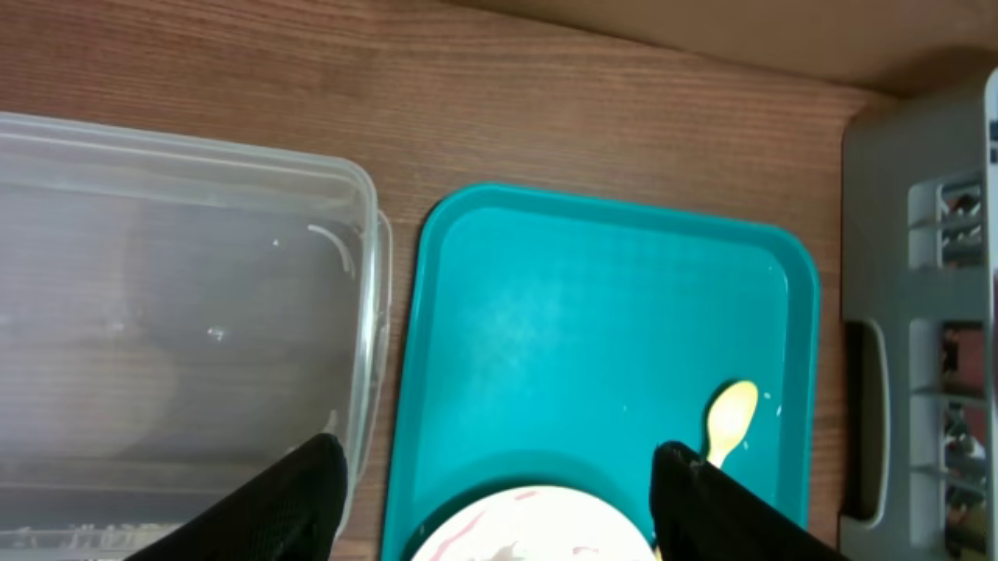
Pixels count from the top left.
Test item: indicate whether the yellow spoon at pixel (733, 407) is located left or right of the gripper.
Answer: right
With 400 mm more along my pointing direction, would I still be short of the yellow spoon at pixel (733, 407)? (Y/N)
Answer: N
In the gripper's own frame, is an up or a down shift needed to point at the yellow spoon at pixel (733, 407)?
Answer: down
